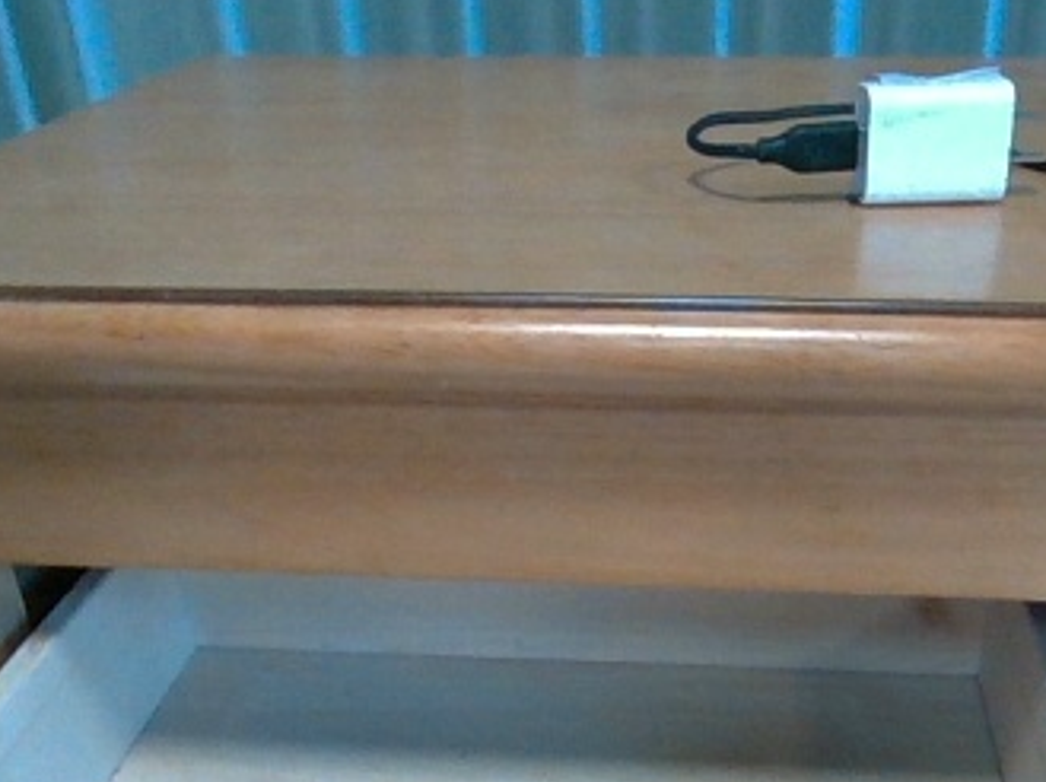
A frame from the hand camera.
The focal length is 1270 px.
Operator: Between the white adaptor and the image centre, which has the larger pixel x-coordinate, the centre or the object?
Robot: the object
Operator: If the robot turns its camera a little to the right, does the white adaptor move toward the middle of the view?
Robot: yes
